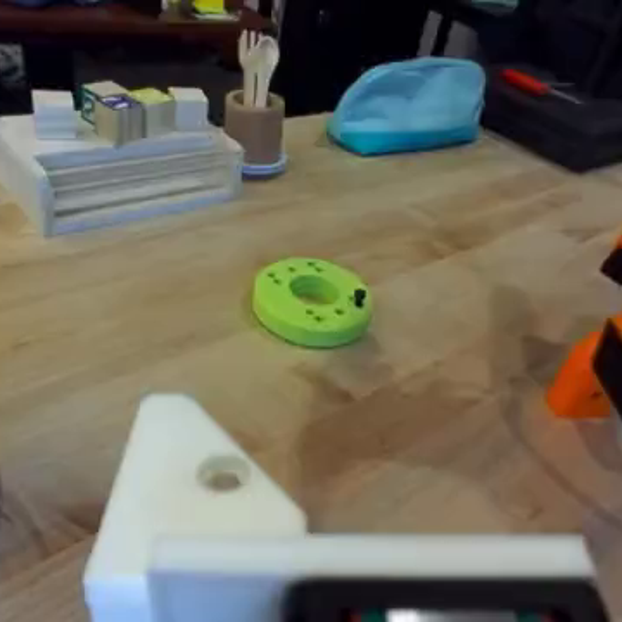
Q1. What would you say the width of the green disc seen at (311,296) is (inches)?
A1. 3.4 in

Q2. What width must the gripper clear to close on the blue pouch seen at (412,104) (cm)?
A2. 9.6 cm

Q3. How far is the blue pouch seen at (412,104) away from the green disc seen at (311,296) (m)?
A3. 0.365 m

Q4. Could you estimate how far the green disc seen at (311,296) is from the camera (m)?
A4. 0.483 m

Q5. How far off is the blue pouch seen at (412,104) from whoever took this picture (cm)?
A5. 73.7 cm

